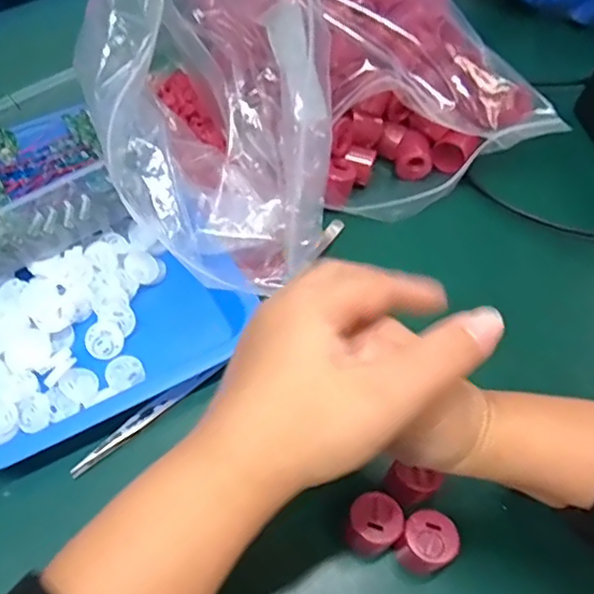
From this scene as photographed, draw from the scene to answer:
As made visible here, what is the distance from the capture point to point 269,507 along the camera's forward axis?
21.0 centimetres

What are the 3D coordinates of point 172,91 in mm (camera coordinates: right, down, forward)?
(-118, -190, 552)

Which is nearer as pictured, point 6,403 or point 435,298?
point 435,298

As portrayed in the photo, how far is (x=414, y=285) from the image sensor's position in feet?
0.917

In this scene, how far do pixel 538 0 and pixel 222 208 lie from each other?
46.8 centimetres

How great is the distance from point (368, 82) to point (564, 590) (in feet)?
1.182

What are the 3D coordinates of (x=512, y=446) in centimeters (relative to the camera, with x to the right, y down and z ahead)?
(9.3, 6.6, 27.5)

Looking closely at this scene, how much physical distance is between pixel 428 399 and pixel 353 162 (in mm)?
320

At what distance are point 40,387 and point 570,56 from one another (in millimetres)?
669

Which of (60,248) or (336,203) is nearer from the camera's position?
(60,248)

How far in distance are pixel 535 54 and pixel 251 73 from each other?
428 mm

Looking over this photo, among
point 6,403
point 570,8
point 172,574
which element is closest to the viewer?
point 172,574

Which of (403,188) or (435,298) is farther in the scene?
(403,188)

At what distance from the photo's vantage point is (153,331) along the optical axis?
1.379 ft

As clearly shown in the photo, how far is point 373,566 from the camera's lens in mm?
355

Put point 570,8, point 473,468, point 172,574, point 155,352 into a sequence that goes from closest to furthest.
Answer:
point 172,574
point 473,468
point 155,352
point 570,8

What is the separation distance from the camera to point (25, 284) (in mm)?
409

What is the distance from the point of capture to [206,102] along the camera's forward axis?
21.39 inches

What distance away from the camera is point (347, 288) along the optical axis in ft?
0.842

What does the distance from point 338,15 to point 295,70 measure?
0.138m

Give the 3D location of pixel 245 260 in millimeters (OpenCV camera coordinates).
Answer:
(-40, -27, 448)

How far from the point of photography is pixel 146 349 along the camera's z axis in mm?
410

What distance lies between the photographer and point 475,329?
23.6 cm
